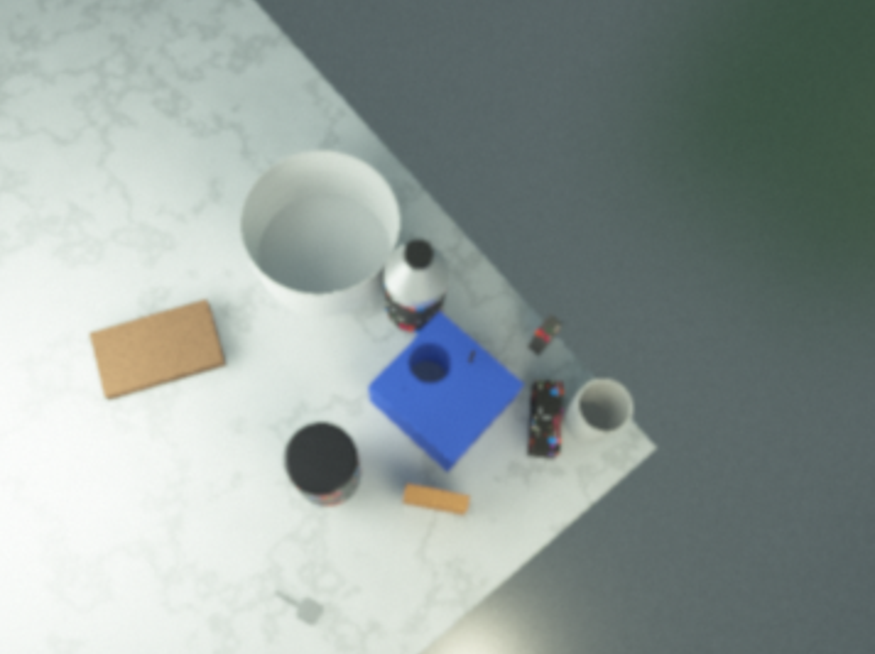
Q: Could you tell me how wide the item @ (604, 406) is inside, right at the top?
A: 6 centimeters
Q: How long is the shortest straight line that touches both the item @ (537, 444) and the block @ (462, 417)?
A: 2 centimeters
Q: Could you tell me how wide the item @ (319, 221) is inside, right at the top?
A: 17 centimeters
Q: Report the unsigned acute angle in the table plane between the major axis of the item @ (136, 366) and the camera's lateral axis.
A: 19°
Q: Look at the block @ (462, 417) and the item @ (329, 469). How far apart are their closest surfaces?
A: 5 centimeters
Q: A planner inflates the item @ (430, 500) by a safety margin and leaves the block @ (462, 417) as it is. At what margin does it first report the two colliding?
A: 3 centimeters
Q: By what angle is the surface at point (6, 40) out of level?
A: 0°
